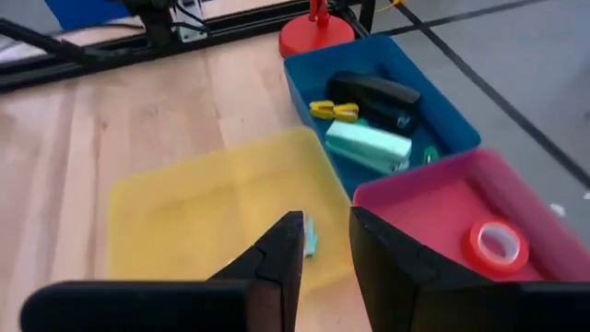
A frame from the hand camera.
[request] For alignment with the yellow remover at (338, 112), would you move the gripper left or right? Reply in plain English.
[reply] To bring the tool in line with the yellow remover at (338, 112), nudge it right.
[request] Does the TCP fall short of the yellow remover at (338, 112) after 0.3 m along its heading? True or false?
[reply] True.
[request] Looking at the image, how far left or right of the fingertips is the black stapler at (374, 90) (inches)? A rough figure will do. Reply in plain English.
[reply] Relative to the jaws, the side-to-side position of the black stapler at (374, 90) is 4 in to the right.
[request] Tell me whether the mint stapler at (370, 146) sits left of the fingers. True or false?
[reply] False.
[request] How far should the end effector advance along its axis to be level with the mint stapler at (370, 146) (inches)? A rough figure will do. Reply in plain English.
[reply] The gripper's remaining advance to be level with the mint stapler at (370, 146) is 11 in.
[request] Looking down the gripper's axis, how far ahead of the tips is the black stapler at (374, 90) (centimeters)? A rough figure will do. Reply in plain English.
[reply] For the fingertips to be even with the black stapler at (374, 90), the arm must advance 35 cm.
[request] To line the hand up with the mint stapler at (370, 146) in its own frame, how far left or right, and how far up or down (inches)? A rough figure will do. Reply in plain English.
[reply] In the end effector's frame, pointing the fingers straight at the mint stapler at (370, 146) calls for a shift of 3 in to the right and 2 in down.
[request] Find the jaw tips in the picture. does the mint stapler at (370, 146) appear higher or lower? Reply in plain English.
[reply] In the picture, the mint stapler at (370, 146) appears higher than the jaw tips.
